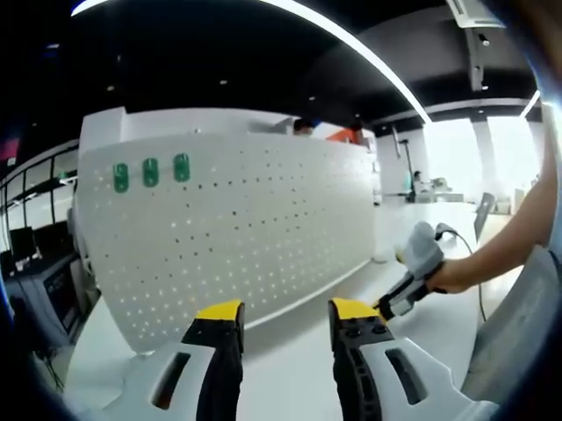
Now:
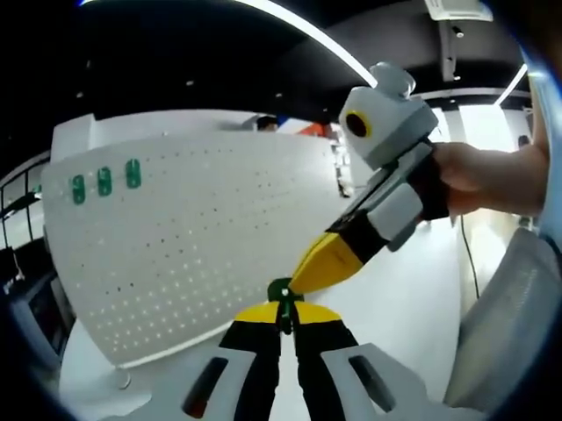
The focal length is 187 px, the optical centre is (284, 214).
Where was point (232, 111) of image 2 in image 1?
[263, 112]
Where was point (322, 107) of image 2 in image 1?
[354, 113]
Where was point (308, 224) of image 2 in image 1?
[344, 229]
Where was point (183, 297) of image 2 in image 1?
[220, 291]
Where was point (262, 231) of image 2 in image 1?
[303, 232]
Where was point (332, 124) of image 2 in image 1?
[363, 130]
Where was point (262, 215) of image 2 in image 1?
[303, 217]
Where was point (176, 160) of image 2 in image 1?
[225, 157]
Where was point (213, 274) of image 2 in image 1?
[253, 270]
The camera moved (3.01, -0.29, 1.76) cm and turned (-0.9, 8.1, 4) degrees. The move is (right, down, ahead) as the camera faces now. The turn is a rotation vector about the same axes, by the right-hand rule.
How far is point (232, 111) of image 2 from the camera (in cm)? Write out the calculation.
Same point in image 1: (263, 112)
Lens distortion: too large to triangulate
Depth by eye ≈ 278.9 cm
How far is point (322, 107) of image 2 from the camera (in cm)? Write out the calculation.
Same point in image 1: (354, 113)
Lens distortion: too large to triangulate
Depth by eye ≈ 366.3 cm
